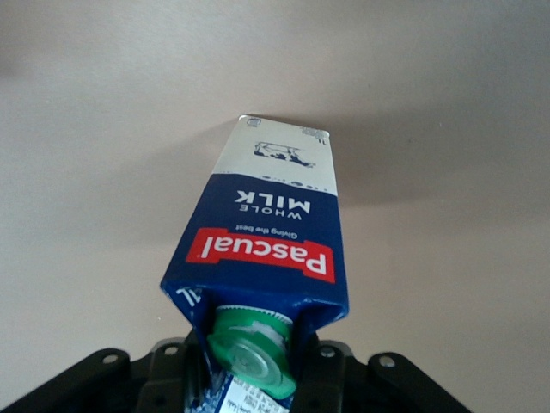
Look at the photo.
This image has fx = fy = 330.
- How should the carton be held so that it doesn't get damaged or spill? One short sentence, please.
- Grip its sides gently without squeezing and keep it upright if it has been opened.
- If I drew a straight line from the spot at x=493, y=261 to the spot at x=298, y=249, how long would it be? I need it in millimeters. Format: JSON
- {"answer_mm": 303}
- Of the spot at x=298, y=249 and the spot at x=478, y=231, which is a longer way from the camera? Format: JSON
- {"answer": "spot at x=478, y=231"}
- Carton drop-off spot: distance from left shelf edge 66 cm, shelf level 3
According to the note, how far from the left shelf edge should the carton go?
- 66 cm
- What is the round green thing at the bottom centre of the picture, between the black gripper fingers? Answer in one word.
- Cap
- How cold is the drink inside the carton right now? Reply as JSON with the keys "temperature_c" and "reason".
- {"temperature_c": null, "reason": "A photo can't show the temperature of the drink."}
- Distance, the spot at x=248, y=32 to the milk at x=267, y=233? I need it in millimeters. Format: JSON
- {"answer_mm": 180}
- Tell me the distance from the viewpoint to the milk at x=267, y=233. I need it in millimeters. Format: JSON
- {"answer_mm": 128}
